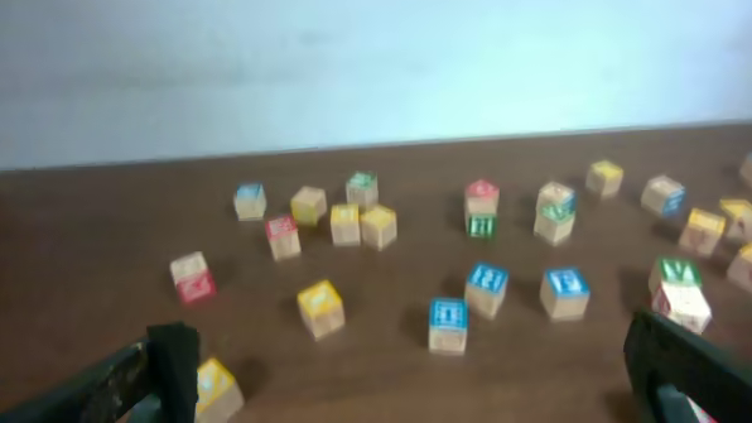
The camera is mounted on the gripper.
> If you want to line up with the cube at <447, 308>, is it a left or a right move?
Right, I think.
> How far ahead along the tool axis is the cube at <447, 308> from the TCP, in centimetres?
19.7 centimetres along the approach axis.
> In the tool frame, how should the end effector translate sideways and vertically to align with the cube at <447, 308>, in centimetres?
Move 4.1 centimetres right and 16.4 centimetres down.
